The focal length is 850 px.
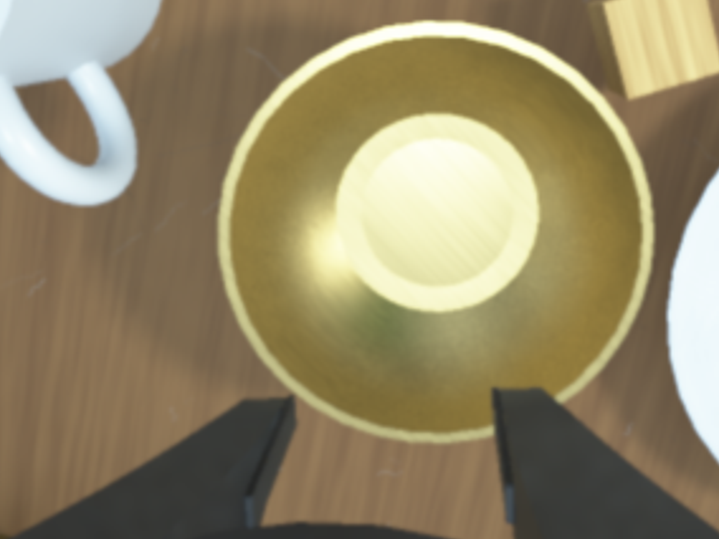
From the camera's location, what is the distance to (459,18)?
270 millimetres

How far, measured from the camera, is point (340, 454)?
0.319 metres

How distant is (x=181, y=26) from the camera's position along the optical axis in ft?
0.915

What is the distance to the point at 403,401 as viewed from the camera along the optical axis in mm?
278

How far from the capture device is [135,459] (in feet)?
1.070

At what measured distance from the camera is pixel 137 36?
275mm

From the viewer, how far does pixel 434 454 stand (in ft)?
1.037

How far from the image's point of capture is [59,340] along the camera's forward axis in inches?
12.39
